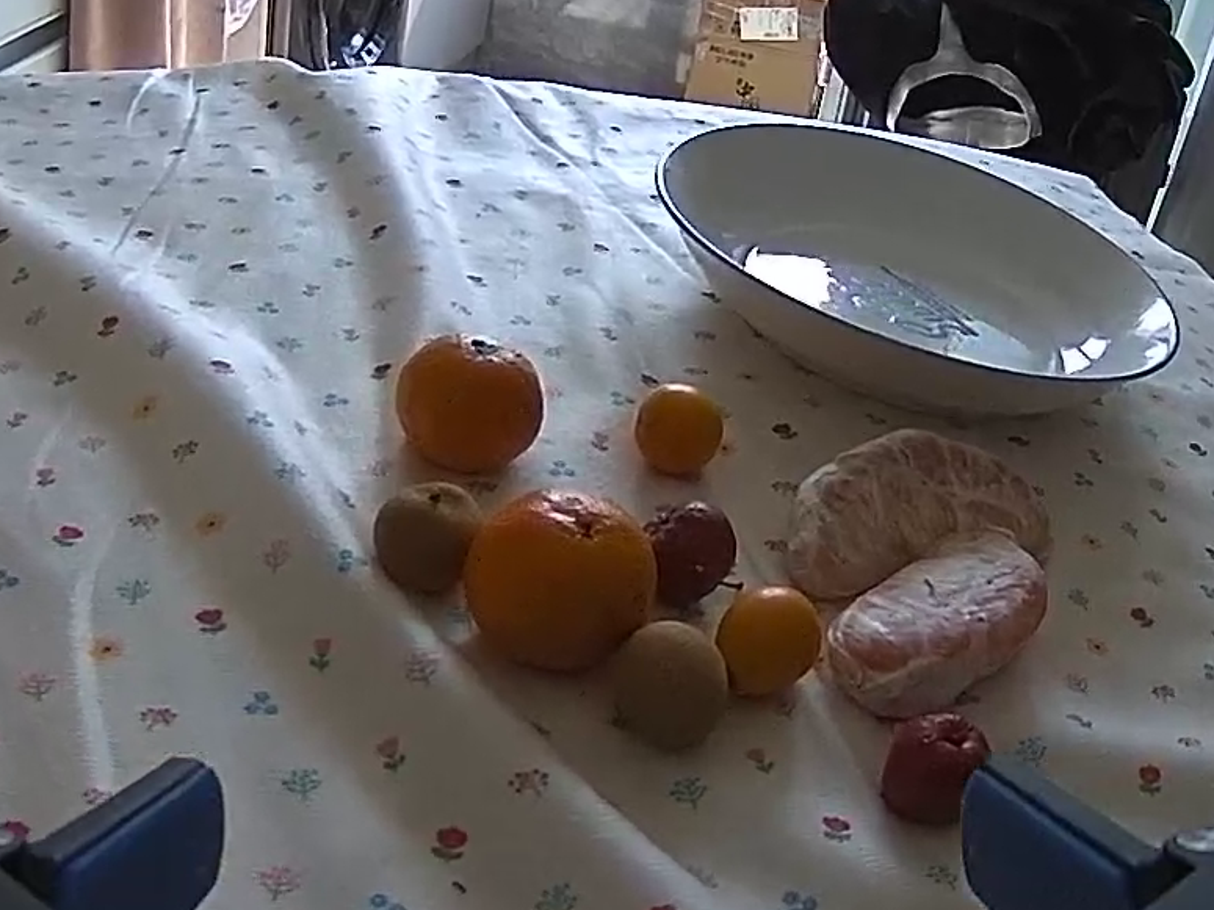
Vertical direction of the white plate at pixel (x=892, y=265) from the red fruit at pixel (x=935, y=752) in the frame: up
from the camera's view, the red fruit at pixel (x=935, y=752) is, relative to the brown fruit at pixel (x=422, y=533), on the right.
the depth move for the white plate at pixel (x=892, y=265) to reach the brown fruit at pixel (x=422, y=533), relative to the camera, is closer
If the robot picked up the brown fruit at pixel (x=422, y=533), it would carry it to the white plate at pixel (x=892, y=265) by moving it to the right in the frame.
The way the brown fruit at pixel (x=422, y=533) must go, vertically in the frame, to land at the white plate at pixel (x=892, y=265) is up.
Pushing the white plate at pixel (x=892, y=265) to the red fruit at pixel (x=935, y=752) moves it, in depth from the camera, closer
